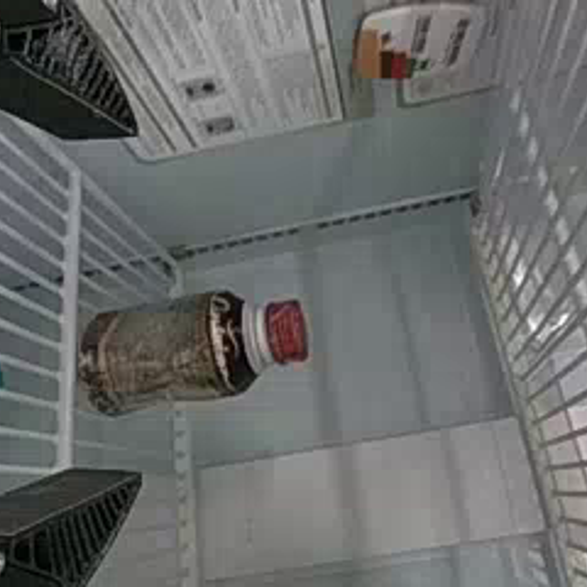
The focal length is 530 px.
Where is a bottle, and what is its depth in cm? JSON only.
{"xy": [172, 350], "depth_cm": 29.2}
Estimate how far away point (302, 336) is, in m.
0.307
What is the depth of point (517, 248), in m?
0.373
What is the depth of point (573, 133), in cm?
22.7
